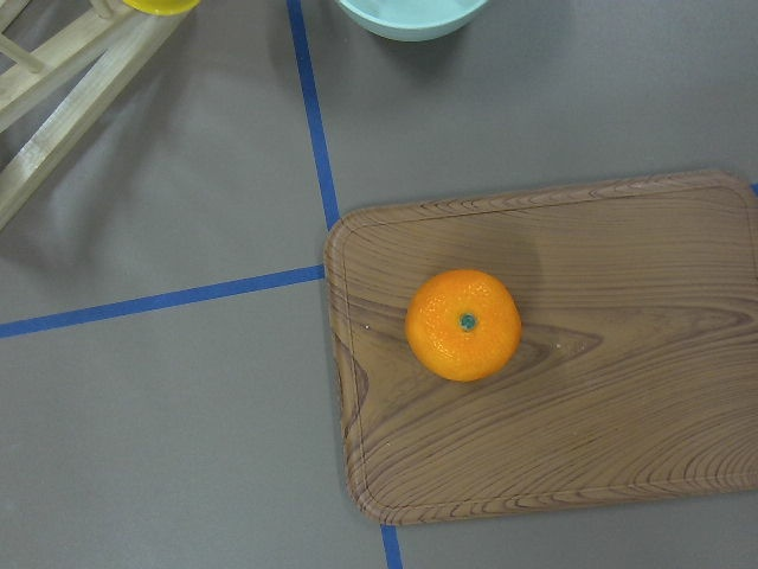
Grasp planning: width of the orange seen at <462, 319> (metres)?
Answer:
0.068
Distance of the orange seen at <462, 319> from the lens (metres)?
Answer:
0.328
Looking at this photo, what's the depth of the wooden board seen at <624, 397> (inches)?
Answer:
14.6
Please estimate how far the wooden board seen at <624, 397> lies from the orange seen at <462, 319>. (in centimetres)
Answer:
13.5
